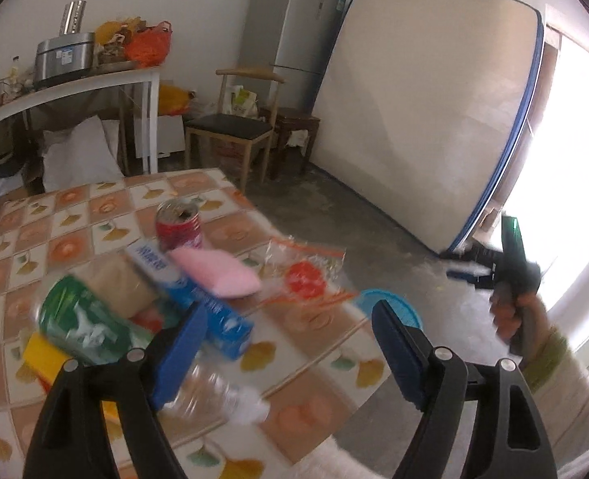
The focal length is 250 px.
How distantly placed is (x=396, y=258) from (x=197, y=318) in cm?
133.3

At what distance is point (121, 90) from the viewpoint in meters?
1.116

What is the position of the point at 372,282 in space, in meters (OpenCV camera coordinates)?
(0.358, 0.197, 1.105)

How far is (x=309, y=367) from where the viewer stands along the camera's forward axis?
0.855ft

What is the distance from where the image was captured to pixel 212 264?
0.908 ft

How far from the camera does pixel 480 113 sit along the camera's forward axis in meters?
0.971

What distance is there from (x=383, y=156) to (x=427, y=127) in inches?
14.72

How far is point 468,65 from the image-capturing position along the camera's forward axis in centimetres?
90.8

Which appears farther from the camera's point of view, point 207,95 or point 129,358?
point 207,95

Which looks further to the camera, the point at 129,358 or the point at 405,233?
the point at 405,233

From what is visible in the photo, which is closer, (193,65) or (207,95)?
(193,65)

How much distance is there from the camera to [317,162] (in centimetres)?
196.5

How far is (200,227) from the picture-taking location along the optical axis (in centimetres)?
31.4

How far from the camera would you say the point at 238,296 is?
0.297 m

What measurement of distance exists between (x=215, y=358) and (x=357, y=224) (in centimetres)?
131.6

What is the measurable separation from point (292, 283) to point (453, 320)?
106.5 cm

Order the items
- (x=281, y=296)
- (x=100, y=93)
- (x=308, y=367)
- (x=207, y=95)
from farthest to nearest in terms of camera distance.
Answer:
1. (x=207, y=95)
2. (x=100, y=93)
3. (x=281, y=296)
4. (x=308, y=367)

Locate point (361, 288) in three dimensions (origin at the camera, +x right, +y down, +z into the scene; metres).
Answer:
(0.296, 0.217, 1.060)

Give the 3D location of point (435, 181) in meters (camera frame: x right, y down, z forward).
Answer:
(0.845, -0.346, 1.298)

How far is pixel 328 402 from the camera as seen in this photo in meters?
0.229

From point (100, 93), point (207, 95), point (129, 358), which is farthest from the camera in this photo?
point (207, 95)

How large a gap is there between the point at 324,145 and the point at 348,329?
1792mm

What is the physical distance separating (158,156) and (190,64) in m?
0.968
